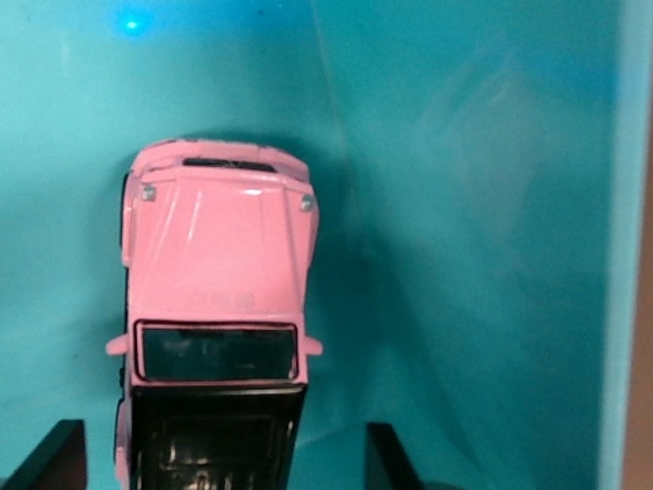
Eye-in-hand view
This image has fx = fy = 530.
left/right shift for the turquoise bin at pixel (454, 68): right 0.05 meters
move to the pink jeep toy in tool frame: left 0.00 meters / up 0.07 meters / back 0.03 meters
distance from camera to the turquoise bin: 0.10 meters
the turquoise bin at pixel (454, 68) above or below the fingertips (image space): above
